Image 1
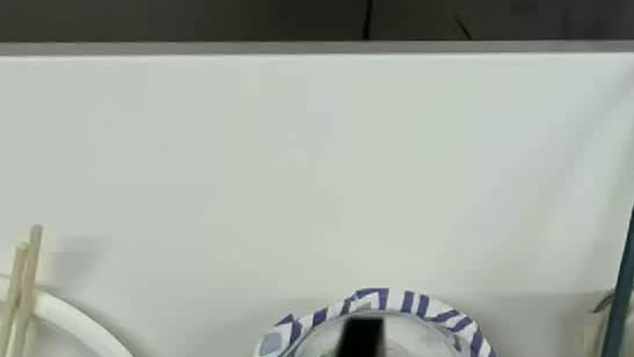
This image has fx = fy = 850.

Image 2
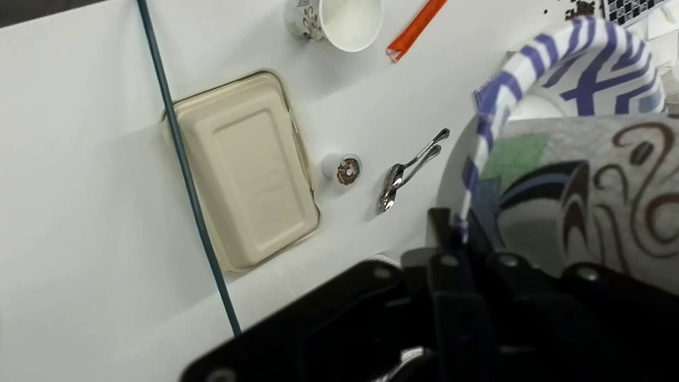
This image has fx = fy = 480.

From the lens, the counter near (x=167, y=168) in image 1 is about 46 cm away.
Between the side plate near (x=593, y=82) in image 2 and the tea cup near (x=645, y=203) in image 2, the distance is 9 cm.
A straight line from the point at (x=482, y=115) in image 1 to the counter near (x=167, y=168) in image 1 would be 16 cm long.
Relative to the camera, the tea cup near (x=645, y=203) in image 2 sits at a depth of 12 cm.
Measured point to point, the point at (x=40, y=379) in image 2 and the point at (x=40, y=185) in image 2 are 23 cm apart.
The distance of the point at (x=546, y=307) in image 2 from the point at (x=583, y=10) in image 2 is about 107 cm.
